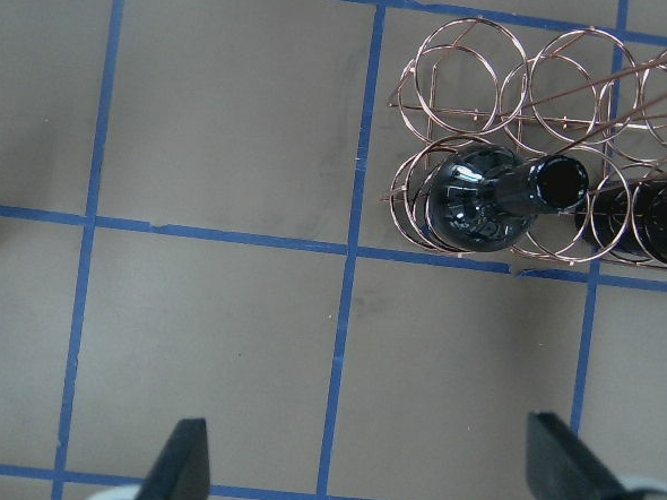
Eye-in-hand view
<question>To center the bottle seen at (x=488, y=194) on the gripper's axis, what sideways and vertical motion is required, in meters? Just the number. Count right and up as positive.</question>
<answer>(0.086, 0.068)</answer>
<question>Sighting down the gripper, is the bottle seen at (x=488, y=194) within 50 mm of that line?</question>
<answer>no</answer>
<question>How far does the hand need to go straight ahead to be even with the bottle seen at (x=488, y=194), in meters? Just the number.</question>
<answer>0.160</answer>
